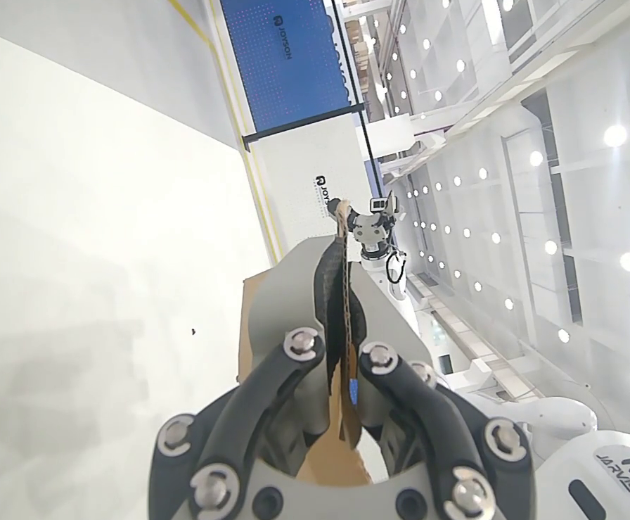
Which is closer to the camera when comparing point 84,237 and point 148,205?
point 84,237

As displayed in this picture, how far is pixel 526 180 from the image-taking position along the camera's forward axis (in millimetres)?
4844

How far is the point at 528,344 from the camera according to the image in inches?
217.32

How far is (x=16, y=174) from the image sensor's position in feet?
0.74

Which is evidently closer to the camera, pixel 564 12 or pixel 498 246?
pixel 564 12

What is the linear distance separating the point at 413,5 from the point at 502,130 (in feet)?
8.95

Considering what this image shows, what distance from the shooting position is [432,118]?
544.3 centimetres

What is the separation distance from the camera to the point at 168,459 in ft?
0.23

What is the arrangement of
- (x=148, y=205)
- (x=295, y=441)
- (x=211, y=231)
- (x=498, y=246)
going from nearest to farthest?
1. (x=295, y=441)
2. (x=148, y=205)
3. (x=211, y=231)
4. (x=498, y=246)

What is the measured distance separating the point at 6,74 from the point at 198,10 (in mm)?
3378

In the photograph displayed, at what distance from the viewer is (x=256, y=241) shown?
0.79 metres

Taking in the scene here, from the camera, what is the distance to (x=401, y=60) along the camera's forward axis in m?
6.43

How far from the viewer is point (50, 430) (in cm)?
20.7

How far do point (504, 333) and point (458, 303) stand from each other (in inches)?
56.90

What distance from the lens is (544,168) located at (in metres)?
4.52

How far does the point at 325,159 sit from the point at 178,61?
147.0cm

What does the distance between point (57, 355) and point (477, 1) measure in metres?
5.74

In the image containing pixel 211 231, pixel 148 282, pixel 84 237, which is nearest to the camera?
pixel 84 237

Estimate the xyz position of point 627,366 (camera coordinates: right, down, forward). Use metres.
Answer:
(3.925, 1.341, 3.751)

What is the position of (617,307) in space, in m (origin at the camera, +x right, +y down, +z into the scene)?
(3.762, 0.581, 3.773)

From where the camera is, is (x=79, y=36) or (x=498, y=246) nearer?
(x=79, y=36)

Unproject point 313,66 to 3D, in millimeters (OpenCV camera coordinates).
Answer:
(-11, -1801, 3144)

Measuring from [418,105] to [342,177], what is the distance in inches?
166.13
